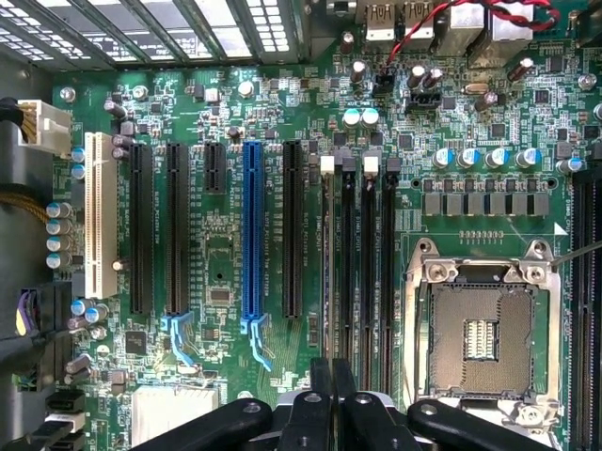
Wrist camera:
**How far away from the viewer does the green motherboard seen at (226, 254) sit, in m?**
0.199 m

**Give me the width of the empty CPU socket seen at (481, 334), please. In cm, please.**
4.8 cm

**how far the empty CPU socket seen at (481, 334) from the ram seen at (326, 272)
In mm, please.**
84 mm

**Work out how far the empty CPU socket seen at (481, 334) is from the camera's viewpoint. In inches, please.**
7.4 in

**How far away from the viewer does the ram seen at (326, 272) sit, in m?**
0.191 m

